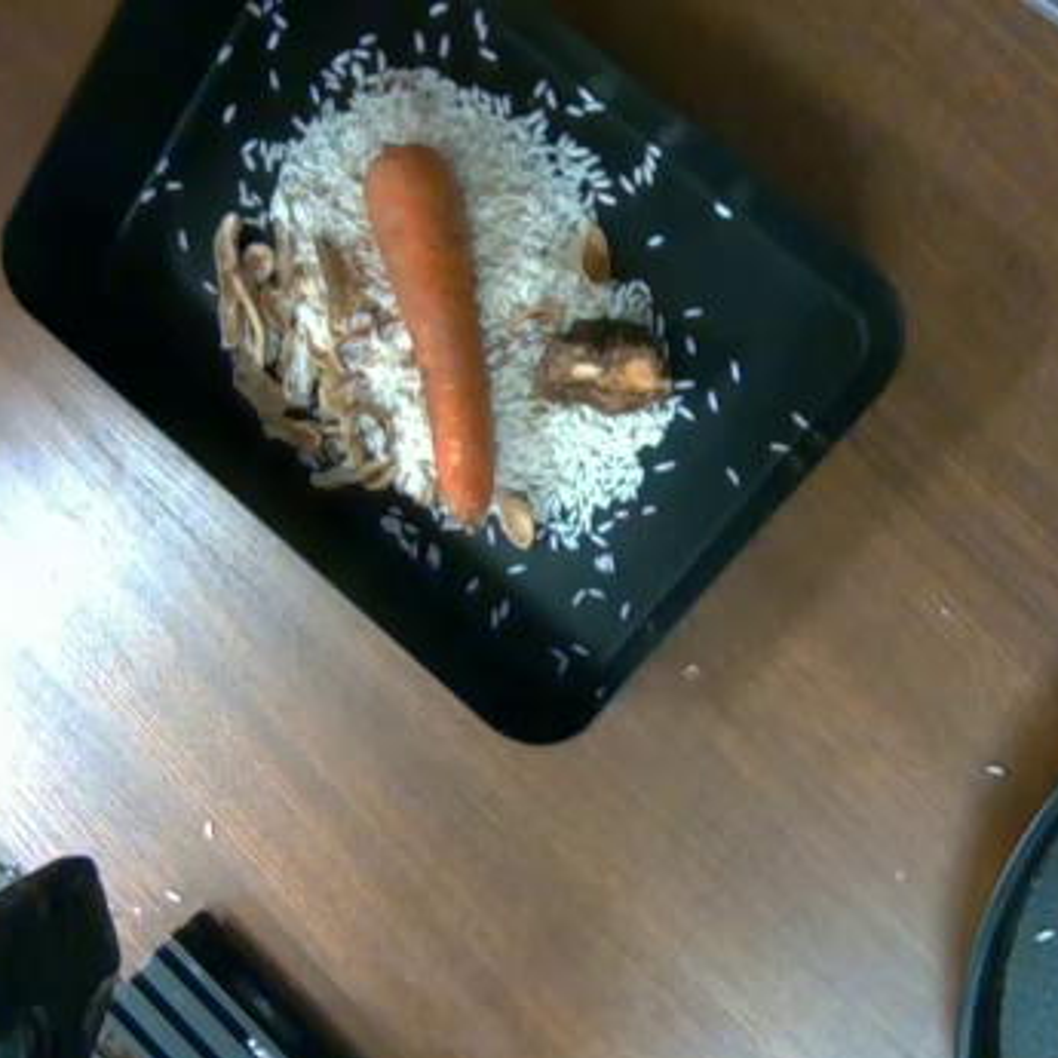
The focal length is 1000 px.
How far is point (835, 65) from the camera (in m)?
0.311
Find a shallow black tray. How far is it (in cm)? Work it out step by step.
Pixel: (142, 170)
Endpoints: (238, 496), (616, 69)
Span in the image = √((616 − 238)² + (496 − 69)²) = 570 px
Actual span ≈ 19.5 cm
Distance from the camera = focal length × actual span / span in the image = 1000 × 19.5 / 570 = 34.2 cm
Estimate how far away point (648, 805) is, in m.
0.368
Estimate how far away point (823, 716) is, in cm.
34.6
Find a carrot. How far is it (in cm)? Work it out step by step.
Pixel: (412, 194)
Endpoints: (403, 146), (478, 519)
Span in the image = √((478 − 403)² + (519 − 146)²) = 380 px
Actual span ≈ 12.4 cm
Distance from the camera = focal length × actual span / span in the image = 1000 × 12.4 / 380 = 32.6 cm
